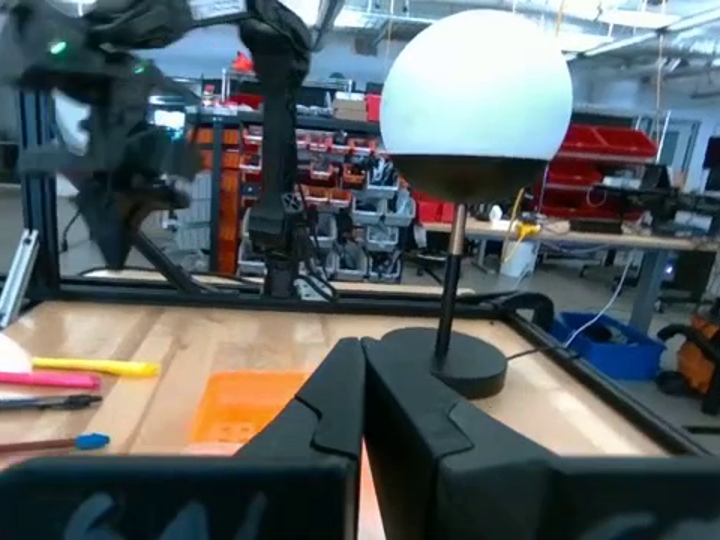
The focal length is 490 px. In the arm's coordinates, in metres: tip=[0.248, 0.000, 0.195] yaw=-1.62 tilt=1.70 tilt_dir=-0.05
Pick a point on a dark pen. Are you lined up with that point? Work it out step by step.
Dark pen: at (60, 402)
Spot straight below the gripper: below the image
Offset right in the image ≈ -0.234 m
Offset up in the image ≈ 0.313 m
Image right, in the arm's axes = (cos(yaw), sin(yaw)) = (cos(-1.62), sin(-1.62)) = (-0.049, -0.999)
Image up, in the arm's axes = (-sin(yaw), cos(yaw)) = (0.999, -0.049)
Move = offset right · image right + offset up · image up = -0.234 · (-0.049, -0.999) + 0.313 · (0.999, -0.049) = (0.324, 0.218) m
Target = tip + move = (0.248, 0.000) + (0.324, 0.218) = (0.572, 0.218) m
Length of the move = √(0.324² + 0.218²) = 0.391 m
Lined up (within 0.02 m)? 0.391 ≥ 0.02, so no
